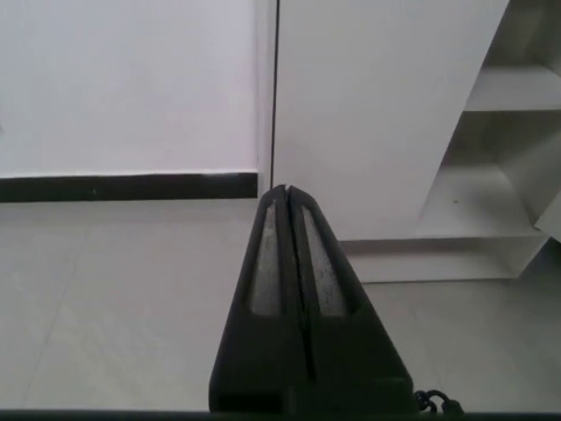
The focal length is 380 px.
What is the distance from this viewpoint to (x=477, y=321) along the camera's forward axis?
0.779m

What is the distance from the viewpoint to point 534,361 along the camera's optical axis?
72.7cm

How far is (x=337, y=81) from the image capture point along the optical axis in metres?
0.496

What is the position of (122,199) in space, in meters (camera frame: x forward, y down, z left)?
(0.920, -0.028, 0.400)

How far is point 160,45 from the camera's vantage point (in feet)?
2.336

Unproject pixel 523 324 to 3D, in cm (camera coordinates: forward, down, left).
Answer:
(78.1, 22.9, -48.3)

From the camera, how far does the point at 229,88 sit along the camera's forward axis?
2.568ft

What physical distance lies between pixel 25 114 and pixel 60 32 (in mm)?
205

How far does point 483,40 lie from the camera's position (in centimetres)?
48.5

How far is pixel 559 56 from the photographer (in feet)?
2.265

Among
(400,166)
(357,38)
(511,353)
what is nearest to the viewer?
(357,38)

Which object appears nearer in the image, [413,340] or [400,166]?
[400,166]

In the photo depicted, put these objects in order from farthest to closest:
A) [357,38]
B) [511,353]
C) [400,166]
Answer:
1. [511,353]
2. [400,166]
3. [357,38]

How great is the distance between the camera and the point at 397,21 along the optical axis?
457 millimetres

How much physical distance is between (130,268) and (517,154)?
0.834 m

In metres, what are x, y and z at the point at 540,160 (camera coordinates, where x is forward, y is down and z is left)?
(0.731, -0.092, -0.480)

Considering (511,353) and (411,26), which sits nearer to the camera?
(411,26)

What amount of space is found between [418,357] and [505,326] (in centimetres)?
20.4

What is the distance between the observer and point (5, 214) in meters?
0.864

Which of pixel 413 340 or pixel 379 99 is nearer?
pixel 379 99

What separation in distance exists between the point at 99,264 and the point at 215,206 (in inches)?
11.77

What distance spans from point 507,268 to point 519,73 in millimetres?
410

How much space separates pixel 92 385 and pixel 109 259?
0.274 metres
